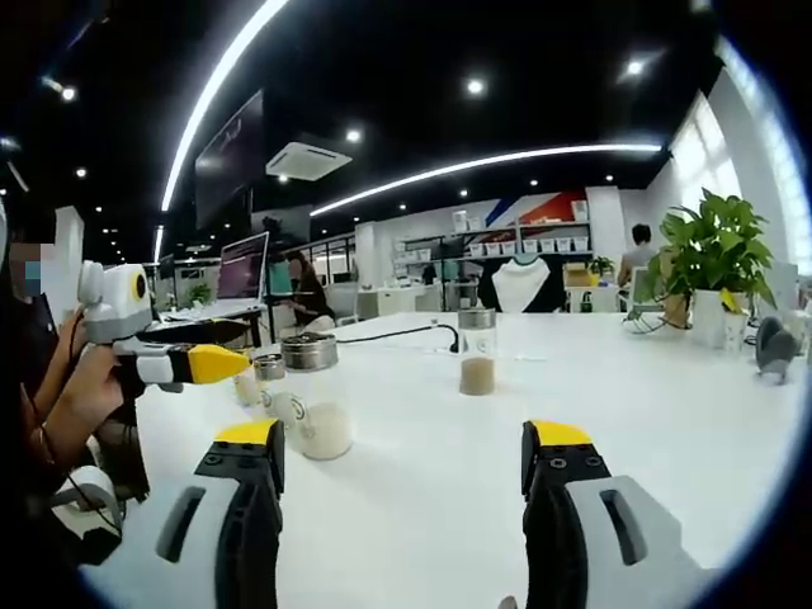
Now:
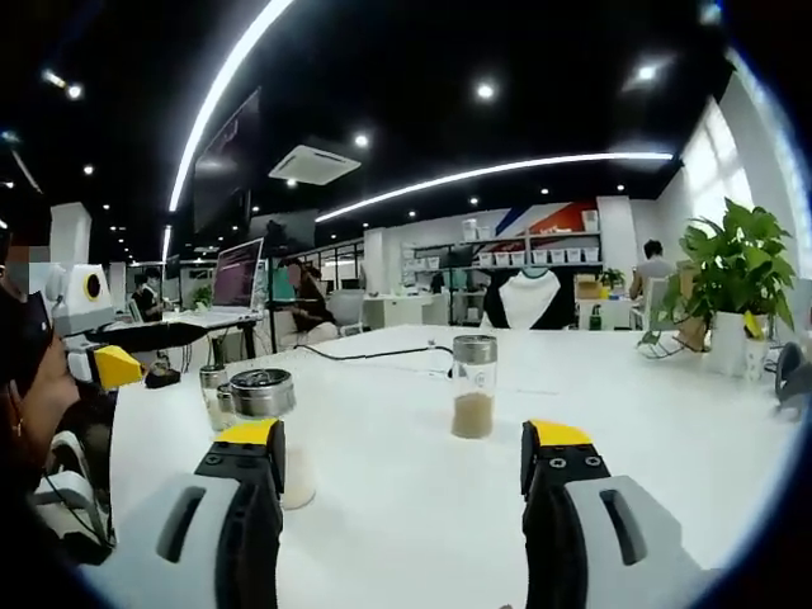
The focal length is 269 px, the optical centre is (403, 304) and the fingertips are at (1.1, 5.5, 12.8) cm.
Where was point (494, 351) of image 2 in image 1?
[493, 319]
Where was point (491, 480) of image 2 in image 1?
[496, 435]
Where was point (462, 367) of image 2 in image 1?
[464, 338]
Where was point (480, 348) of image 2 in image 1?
[481, 315]
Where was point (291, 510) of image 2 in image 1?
[324, 461]
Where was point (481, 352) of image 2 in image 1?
[482, 318]
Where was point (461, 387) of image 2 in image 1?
[464, 357]
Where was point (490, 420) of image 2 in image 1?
[492, 382]
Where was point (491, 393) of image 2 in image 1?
[493, 358]
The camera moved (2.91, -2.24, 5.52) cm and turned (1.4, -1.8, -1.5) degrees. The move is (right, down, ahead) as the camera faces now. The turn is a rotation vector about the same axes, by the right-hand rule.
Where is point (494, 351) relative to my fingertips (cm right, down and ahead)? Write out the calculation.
Same point in image 1: (493, 319)
Lens distortion: too large to triangulate
Depth ~ 29.4 cm
Right of the camera ~ 10.5 cm
Down from the camera ~ 5.5 cm
Offset = (right, down, depth) - fingertips = (10.5, 5.5, 29.4) - (1.1, 5.5, 12.8) = (9.4, 0.0, 16.6) cm
If I closed now, would that point be between the fingertips? no
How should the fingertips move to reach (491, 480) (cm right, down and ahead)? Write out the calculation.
Same point in image 1: (496, 435)
Lens distortion: too large to triangulate
Depth ~ 21.1 cm
Right of the camera ~ 8.6 cm
Down from the camera ~ 17.2 cm
Offset = (right, down, depth) - fingertips = (8.6, 17.2, 21.1) - (1.1, 5.5, 12.8) = (7.5, 11.7, 8.3) cm
If I closed now, would that point be between the fingertips? no
